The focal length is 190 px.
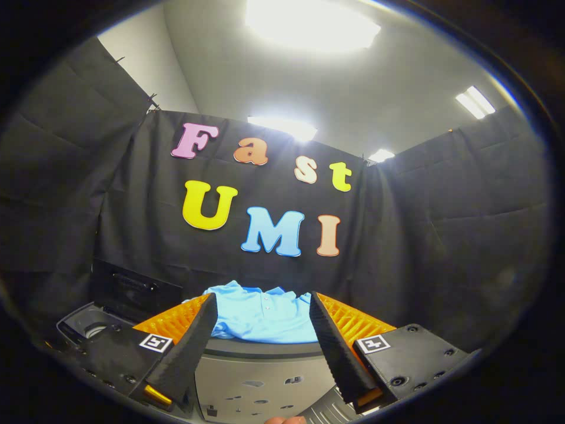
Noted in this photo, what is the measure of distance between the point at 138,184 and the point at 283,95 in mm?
2295

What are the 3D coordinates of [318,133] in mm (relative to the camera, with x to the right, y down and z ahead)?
(601, -1475, 2913)

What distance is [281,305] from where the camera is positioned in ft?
1.52

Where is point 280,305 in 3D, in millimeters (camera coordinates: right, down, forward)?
(-2, 289, 467)

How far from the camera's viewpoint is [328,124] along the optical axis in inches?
104.46

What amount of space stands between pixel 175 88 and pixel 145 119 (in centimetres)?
98.1

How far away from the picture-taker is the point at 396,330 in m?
0.07

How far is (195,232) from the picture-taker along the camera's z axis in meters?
1.03

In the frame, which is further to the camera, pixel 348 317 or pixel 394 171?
pixel 394 171

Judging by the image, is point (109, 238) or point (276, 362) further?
point (109, 238)

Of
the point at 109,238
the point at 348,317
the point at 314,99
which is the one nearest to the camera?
the point at 348,317

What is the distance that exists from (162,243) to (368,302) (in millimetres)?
1263

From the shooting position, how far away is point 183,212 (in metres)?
1.03

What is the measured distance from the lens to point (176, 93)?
60.86 inches

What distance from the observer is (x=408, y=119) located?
2.02 m

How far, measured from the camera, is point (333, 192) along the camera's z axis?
4.205 ft

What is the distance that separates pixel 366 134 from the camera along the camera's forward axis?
2.65 meters

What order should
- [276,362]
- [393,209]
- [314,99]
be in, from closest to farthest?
[276,362], [393,209], [314,99]

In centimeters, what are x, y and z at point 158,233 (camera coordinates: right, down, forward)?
(-70.4, 13.4, 92.6)

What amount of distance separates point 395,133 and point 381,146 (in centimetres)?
43.6

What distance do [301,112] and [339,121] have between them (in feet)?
1.89

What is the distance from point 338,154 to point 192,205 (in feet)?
3.73

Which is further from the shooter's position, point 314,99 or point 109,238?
point 314,99
